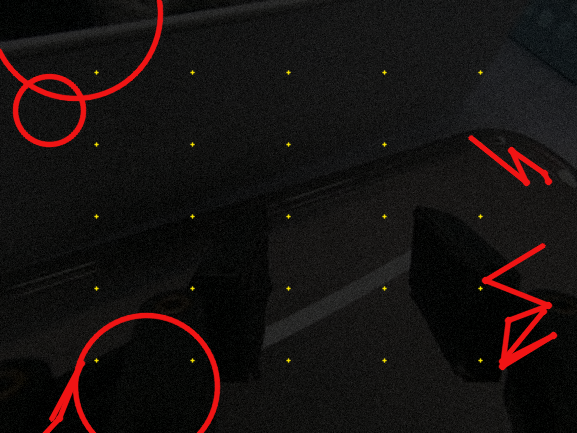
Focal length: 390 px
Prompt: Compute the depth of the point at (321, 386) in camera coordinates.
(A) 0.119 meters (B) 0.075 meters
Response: A

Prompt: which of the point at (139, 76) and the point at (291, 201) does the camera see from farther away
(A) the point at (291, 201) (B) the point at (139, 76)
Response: A

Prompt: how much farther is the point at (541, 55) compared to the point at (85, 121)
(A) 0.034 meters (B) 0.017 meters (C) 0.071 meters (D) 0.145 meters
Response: D

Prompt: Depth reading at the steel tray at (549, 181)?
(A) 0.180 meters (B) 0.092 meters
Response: A

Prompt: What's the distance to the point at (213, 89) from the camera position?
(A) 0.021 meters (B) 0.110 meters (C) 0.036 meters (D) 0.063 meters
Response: B

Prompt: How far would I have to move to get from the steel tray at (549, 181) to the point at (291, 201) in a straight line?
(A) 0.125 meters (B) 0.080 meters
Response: A

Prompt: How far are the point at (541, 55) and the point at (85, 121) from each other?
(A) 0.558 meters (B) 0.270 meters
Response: B

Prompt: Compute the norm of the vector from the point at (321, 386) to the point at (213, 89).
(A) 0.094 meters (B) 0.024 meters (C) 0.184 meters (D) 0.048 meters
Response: A

